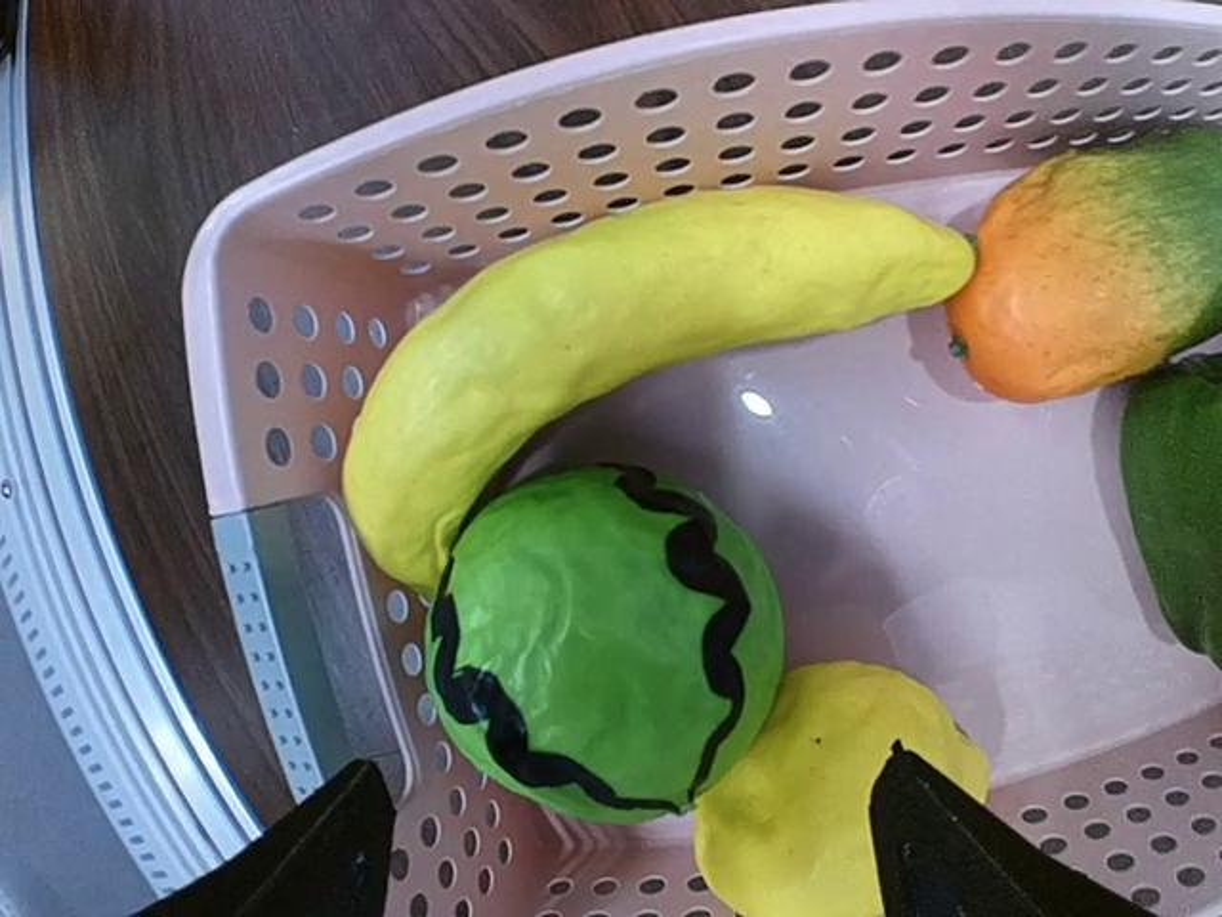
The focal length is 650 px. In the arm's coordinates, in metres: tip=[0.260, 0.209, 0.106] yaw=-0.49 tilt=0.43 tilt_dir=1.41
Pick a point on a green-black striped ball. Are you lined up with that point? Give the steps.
Green-black striped ball: pixel (602, 669)
Going straight down, the gripper lands at: (643, 758)
Offset right in the image ≈ -0.007 m
Offset up in the image ≈ 0.018 m
Image right, in the arm's axes = (cos(yaw), sin(yaw)) = (cos(-0.49), sin(-0.49)) = (0.882, -0.471)
Image up, in the arm's axes = (-sin(yaw), cos(yaw)) = (0.471, 0.882)
Move = offset right * image right + offset up * image up = -0.007 * (0.882, -0.471) + 0.018 * (0.471, 0.882) = (0.002, 0.019) m
New position = tip + move = (0.260, 0.209) + (0.002, 0.019) = (0.262, 0.228) m
Length of the move = sqrt(0.002^2 + 0.019^2) = 0.019 m
Lined up (within 0.02 m)? 0.019 < 0.02, so yes
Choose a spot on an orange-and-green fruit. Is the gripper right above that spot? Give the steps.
Orange-and-green fruit: pixel (1070, 287)
Going straight down, the gripper lands at: (643, 758)
Offset right in the image ≈ 0.093 m
Offset up in the image ≈ 0.089 m
Image right, in the arm's axes = (cos(yaw), sin(yaw)) = (cos(-0.49), sin(-0.49)) = (0.882, -0.471)
Image up, in the arm's axes = (-sin(yaw), cos(yaw)) = (0.471, 0.882)
Move = offset right * image right + offset up * image up = 0.093 * (0.882, -0.471) + 0.089 * (0.471, 0.882) = (0.124, 0.035) m
New position = tip + move = (0.260, 0.209) + (0.124, 0.035) = (0.384, 0.244) m
Length of the move = sqrt(0.124^2 + 0.035^2) = 0.129 m
Lined up (within 0.02 m)? 0.129 >= 0.02, so no
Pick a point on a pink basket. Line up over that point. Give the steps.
Pink basket: pixel (249, 344)
Going straight down, the gripper lands at: (643, 758)
Offset right in the image ≈ -0.082 m
Offset up in the image ≈ 0.079 m
Image right, in the arm's axes = (cos(yaw), sin(yaw)) = (cos(-0.49), sin(-0.49)) = (0.882, -0.471)
Image up, in the arm's axes = (-sin(yaw), cos(yaw)) = (0.471, 0.882)
Move = offset right * image right + offset up * image up = -0.082 * (0.882, -0.471) + 0.079 * (0.471, 0.882) = (-0.035, 0.108) m
New position = tip + move = (0.260, 0.209) + (-0.035, 0.108) = (0.225, 0.317) m
Length of the move = sqrt((-0.035)^2 + 0.108^2) = 0.114 m
Lined up to begin with (within 0.02 m)? 0.114 >= 0.02, so no
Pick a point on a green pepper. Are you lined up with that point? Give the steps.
Green pepper: pixel (1173, 497)
Going straight down, the gripper lands at: (643, 758)
Offset right in the image ≈ 0.133 m
Offset up in the image ≈ 0.042 m
Image right, in the arm's axes = (cos(yaw), sin(yaw)) = (cos(-0.49), sin(-0.49)) = (0.882, -0.471)
Image up, in the arm's axes = (-sin(yaw), cos(yaw)) = (0.471, 0.882)
Move = offset right * image right + offset up * image up = 0.133 * (0.882, -0.471) + 0.042 * (0.471, 0.882) = (0.137, -0.026) m
New position = tip + move = (0.260, 0.209) + (0.137, -0.026) = (0.397, 0.183) m
Length of the move = sqrt(0.137^2 + (-0.026)^2) = 0.139 m
Lined up (within 0.02 m)? 0.139 >= 0.02, so no
